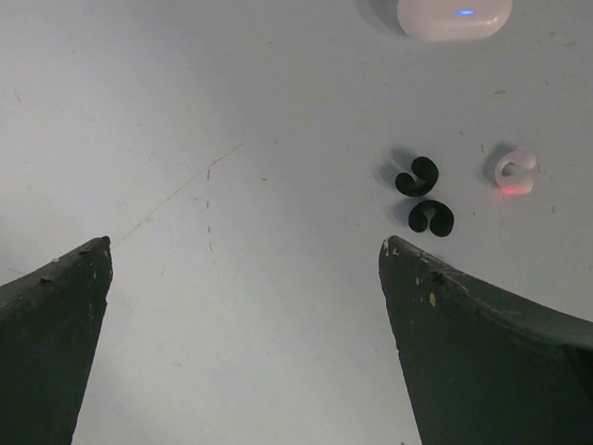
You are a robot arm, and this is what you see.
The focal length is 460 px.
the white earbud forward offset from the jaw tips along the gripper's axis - 11 centimeters
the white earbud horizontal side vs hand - Right
